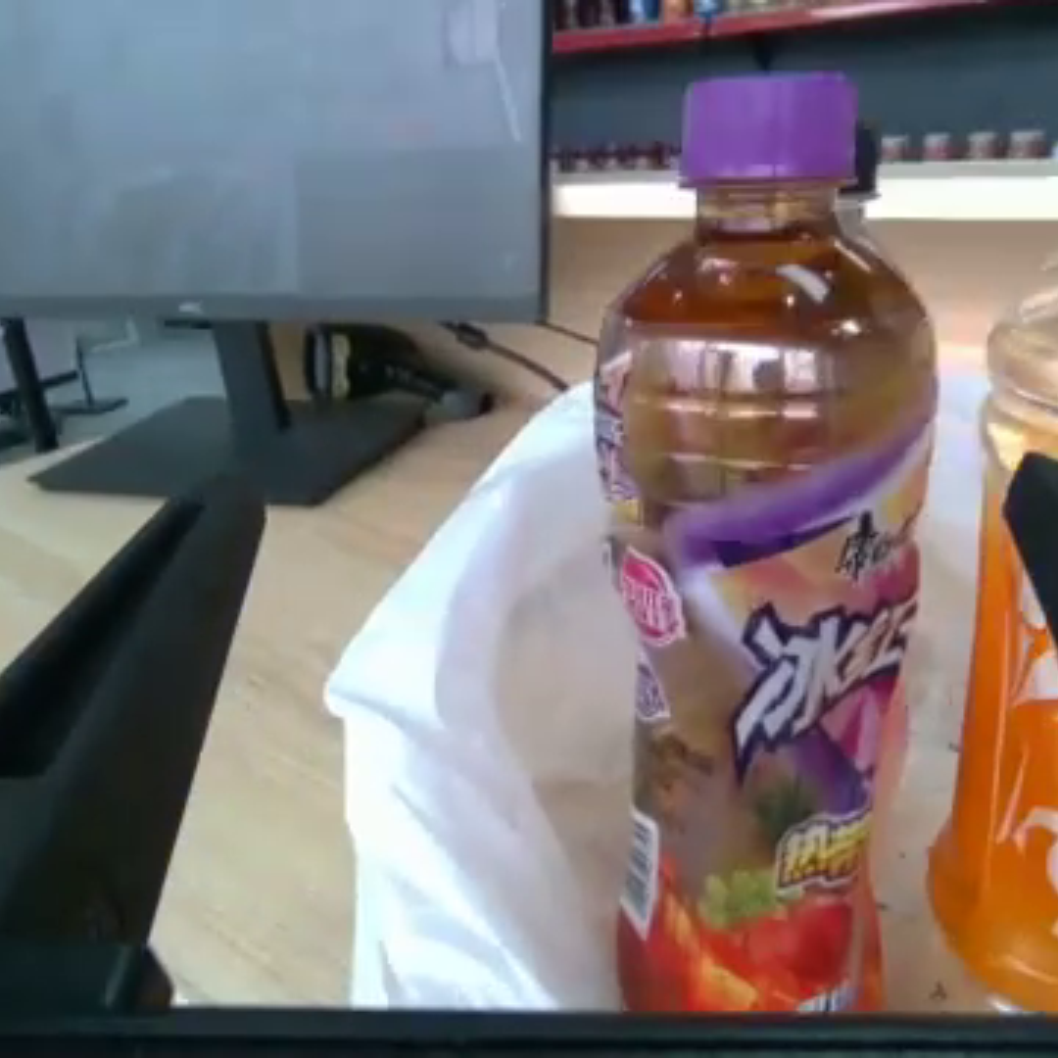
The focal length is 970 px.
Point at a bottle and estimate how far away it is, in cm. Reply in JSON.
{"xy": [768, 339], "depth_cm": 15.7}
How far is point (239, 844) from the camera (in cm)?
33.6
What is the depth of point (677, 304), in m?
0.17
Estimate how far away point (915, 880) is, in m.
0.29
